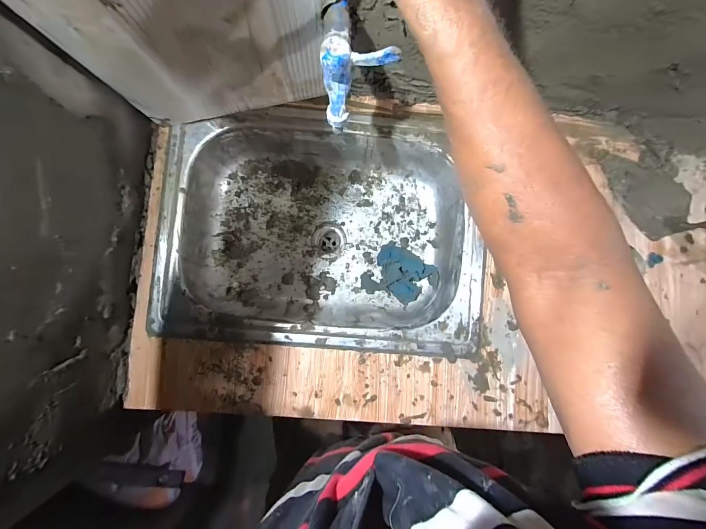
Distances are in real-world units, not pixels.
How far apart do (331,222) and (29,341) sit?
480 mm

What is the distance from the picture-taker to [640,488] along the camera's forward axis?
0.544 ft

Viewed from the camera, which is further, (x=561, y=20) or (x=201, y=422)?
(x=201, y=422)

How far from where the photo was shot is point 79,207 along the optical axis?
0.395 metres

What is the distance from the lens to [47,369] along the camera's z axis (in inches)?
14.72

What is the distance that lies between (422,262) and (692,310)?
1.513ft

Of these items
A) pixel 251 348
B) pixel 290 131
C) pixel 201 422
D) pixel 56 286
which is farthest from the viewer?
pixel 201 422

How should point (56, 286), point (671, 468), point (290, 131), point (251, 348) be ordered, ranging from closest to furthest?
point (671, 468) < point (56, 286) < point (251, 348) < point (290, 131)

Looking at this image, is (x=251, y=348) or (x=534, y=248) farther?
(x=251, y=348)

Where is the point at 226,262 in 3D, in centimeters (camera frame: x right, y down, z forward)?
(-25.5, -0.3, 64.1)

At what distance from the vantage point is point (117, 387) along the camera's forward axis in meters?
0.491

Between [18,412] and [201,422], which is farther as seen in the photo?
[201,422]

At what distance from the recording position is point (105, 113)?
0.426 meters

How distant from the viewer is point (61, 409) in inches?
15.61

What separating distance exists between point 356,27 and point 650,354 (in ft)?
1.522

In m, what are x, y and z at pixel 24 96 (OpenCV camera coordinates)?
(-0.330, -0.168, 0.318)

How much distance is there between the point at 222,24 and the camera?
34.9 cm

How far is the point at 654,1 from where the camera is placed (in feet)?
1.152

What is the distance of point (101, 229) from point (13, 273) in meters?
0.129

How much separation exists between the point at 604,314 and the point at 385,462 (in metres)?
0.204

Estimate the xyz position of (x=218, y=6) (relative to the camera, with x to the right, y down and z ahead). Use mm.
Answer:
(-137, -264, 324)

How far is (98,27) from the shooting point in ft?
1.041

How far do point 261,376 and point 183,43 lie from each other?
18.16 inches
